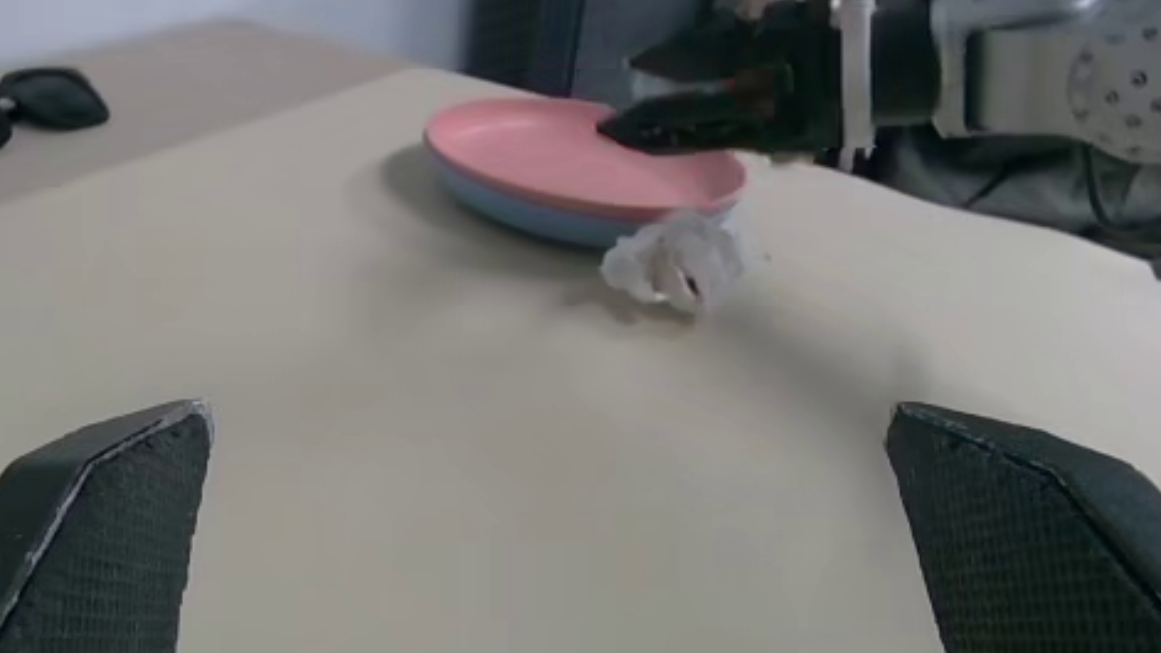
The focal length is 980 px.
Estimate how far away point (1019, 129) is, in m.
0.38
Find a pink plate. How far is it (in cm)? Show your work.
Position in the image: (476, 136)
Edge pixels: (430, 128), (740, 187)
Span in the image = sqrt((740 - 430)^2 + (187 - 128)^2) = 316 px
Physical span ≈ 18.6 cm
Distance from the camera = focal length * physical span / span in the image = 980 * 18.6 / 316 = 57.7 cm
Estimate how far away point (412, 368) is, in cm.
39.3
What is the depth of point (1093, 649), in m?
0.07
